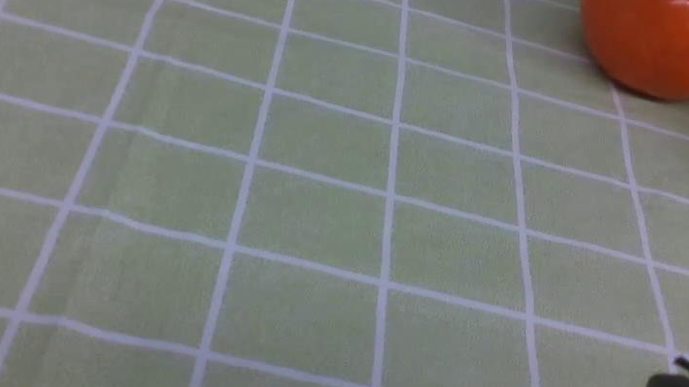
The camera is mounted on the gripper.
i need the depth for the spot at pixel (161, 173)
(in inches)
approximately 10.4 inches
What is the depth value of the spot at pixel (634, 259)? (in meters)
approximately 0.296 meters
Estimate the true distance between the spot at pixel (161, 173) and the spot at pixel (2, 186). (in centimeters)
approximately 4.4 centimeters
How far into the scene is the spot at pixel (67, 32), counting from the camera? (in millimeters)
approximately 299 millimeters
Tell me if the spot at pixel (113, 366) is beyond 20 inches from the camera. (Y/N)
N
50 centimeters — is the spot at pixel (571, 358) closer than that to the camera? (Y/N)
Y
